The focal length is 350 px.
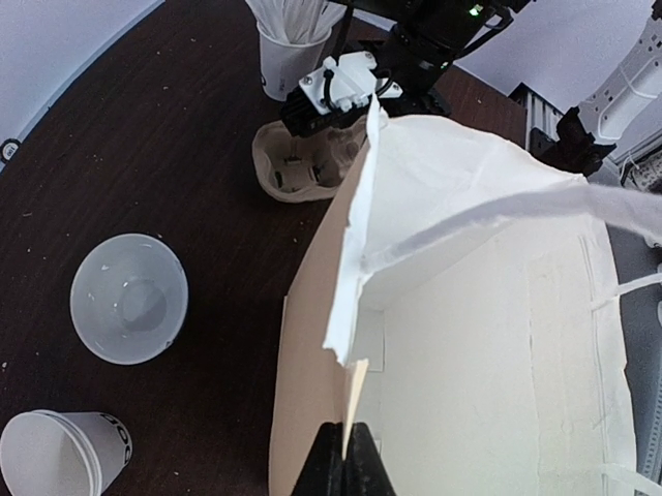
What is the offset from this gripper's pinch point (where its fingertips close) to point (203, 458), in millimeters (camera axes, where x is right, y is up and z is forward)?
(-138, -146, 197)

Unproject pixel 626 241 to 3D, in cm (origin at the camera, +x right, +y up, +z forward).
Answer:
(57.0, 3.4, 53.3)

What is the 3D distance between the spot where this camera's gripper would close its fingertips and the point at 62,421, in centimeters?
22.9

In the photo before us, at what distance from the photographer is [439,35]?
0.215m

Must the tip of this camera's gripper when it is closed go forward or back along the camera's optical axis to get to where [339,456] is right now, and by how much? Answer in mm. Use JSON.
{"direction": "back", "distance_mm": 19}

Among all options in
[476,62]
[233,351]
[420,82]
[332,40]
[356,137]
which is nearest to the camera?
[420,82]

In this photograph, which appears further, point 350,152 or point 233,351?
point 350,152

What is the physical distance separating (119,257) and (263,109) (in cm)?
26.6

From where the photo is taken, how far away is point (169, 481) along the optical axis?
0.273 metres

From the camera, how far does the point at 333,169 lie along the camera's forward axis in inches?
15.17

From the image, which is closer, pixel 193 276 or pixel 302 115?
pixel 302 115

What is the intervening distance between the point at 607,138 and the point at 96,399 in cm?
69.5

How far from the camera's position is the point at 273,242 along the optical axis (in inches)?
14.79

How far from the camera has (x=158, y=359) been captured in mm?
309

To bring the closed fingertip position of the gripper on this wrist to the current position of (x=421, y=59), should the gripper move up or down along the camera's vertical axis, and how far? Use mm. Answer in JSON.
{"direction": "up", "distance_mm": 210}

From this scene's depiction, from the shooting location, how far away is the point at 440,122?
4.92 inches

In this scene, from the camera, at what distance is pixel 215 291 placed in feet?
1.130

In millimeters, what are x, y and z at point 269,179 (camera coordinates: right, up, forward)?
(-74, 82, 350)

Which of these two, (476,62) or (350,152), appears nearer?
(350,152)

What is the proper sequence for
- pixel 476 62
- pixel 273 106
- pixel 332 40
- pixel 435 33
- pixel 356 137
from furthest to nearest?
pixel 476 62 → pixel 332 40 → pixel 273 106 → pixel 356 137 → pixel 435 33

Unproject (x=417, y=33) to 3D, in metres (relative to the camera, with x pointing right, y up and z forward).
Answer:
(0.059, 0.172, 0.224)

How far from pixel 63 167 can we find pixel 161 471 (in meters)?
0.379

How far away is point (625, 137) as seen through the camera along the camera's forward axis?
0.553 metres

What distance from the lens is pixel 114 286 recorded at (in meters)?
0.292

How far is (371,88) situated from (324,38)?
15.9 centimetres

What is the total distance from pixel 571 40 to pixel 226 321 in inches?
28.28

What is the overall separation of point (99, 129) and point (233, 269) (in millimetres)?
275
